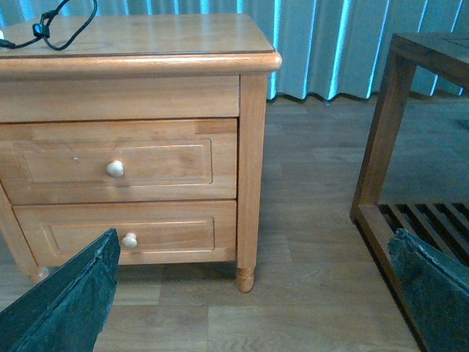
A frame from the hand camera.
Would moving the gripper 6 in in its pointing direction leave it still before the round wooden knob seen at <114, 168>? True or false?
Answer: true
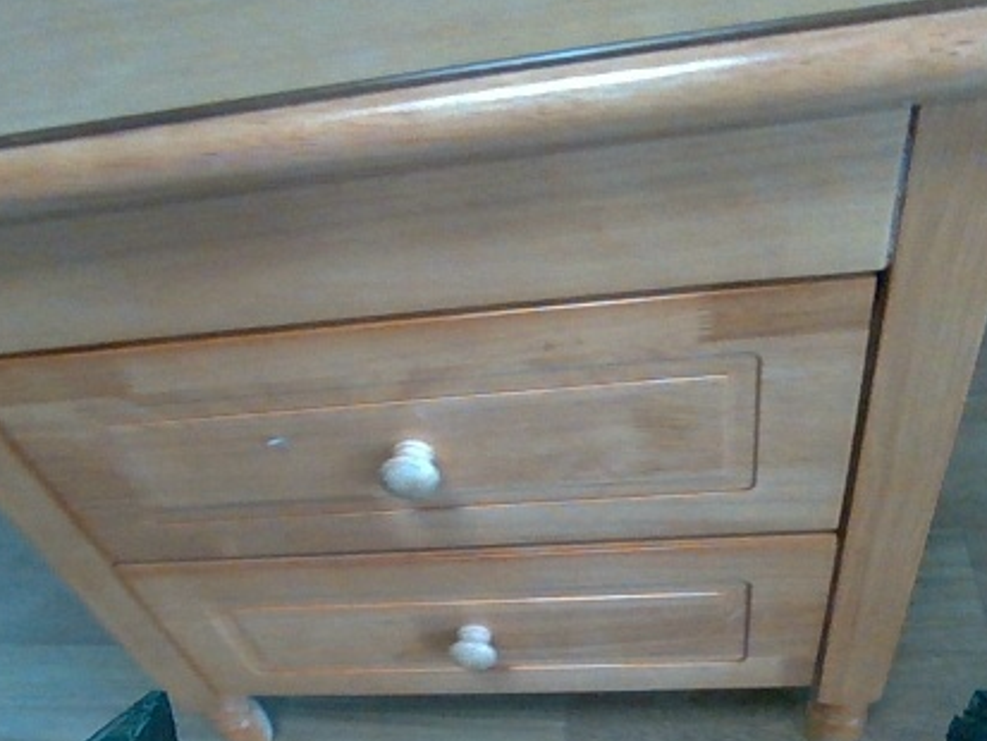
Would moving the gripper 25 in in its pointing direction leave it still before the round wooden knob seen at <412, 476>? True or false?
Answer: false
